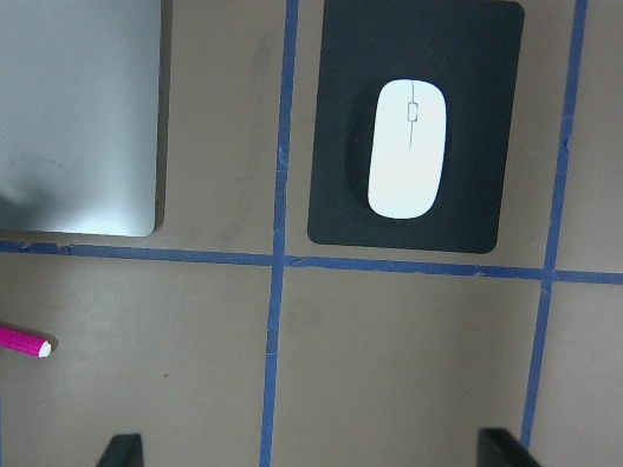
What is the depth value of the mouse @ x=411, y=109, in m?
Looks like 0.440 m.
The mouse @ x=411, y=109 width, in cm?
Just about 5.9 cm.
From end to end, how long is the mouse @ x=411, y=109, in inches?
Somewhere around 4.4 in.
